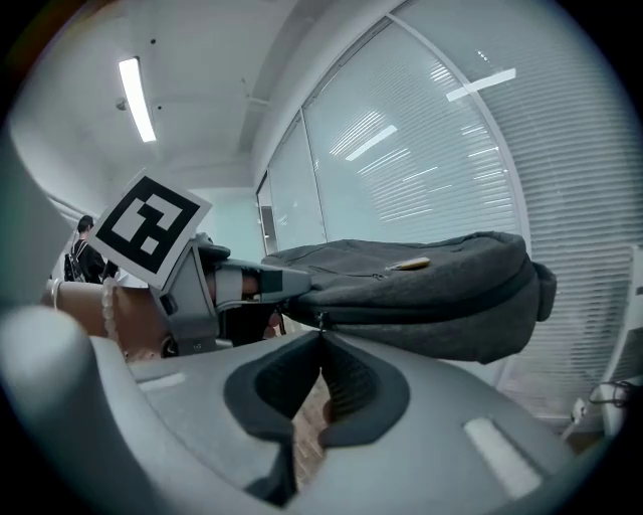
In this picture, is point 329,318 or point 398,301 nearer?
point 398,301

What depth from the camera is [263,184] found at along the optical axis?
251.7 centimetres

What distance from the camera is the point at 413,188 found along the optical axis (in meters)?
0.607

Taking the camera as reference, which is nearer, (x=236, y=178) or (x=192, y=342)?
(x=192, y=342)

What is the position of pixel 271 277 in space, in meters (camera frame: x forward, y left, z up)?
(0.123, 0.044, -0.017)

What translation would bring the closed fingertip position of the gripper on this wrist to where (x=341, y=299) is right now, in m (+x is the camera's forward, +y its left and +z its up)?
(0.012, -0.020, 0.019)

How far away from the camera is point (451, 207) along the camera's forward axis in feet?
1.620

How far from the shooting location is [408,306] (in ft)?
0.258

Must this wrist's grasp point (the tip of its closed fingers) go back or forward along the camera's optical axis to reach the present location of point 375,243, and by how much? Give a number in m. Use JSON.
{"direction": "forward", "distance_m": 0.317}

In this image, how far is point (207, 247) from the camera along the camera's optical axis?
0.287 ft

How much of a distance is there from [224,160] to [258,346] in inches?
144.94

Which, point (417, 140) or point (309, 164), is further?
point (309, 164)

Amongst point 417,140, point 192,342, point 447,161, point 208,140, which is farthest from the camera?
point 208,140

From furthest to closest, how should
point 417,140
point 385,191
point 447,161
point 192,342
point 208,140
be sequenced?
point 208,140 → point 385,191 → point 417,140 → point 447,161 → point 192,342

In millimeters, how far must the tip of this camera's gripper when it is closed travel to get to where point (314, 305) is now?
26

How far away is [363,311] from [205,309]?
0.351 ft

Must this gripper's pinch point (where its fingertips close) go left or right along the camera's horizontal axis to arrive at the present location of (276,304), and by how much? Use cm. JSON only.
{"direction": "left", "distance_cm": 4.4}

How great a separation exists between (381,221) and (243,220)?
2662 mm

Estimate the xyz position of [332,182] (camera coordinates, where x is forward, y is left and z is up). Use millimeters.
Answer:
(1029, -53, 534)

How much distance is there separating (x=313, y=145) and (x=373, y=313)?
4.654 ft

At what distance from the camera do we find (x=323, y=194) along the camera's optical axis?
1.132 metres

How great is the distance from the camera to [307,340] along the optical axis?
0.093 meters

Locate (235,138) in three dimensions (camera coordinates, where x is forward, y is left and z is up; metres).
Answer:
(2.264, 1.736, 2.309)

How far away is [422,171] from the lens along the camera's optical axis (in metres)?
0.554

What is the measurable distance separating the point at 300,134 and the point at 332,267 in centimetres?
157.9

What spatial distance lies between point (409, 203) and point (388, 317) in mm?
705

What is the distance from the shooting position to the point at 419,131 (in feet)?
1.655
